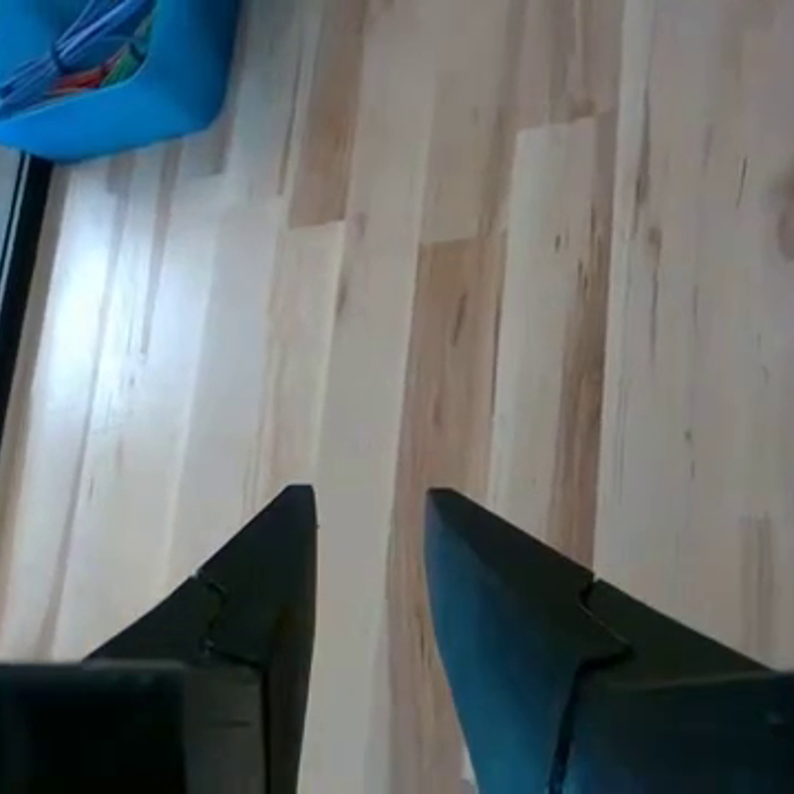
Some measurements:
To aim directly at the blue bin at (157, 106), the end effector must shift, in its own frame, up.
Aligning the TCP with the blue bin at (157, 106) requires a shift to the left.
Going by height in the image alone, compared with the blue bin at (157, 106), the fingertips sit lower.
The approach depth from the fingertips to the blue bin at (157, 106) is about 36.6 cm.
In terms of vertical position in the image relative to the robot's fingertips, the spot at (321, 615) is further down.
